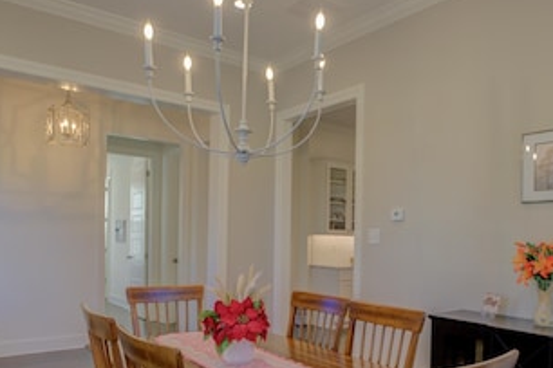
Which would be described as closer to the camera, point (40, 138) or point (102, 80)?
point (102, 80)

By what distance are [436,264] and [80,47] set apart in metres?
3.05

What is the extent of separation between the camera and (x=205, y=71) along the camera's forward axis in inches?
181

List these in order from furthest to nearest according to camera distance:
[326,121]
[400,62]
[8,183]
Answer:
[326,121] → [8,183] → [400,62]

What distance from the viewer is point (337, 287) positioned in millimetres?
6276

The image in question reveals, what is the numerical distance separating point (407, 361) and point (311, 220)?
462cm

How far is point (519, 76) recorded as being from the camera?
9.18 ft

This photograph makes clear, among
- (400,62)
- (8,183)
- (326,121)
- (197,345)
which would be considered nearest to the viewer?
(197,345)

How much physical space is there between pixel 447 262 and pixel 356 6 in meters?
1.94

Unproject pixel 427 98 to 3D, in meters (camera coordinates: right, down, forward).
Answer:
(1.05, -0.57, 3.35)

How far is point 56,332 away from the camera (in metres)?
5.21

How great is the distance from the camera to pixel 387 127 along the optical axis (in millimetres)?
3647

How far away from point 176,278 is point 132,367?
506 cm

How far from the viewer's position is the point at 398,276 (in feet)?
11.2

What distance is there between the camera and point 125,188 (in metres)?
7.76

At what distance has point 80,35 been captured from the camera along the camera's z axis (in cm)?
404

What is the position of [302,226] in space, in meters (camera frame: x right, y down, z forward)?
(0.38, 0.59, 6.51)

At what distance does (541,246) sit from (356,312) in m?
1.04

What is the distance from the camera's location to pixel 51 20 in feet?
12.9

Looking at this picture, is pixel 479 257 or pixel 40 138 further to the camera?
pixel 40 138

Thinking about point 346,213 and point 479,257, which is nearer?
point 479,257

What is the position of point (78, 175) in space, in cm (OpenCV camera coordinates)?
(-202, -4, 549)

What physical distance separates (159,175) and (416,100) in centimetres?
430
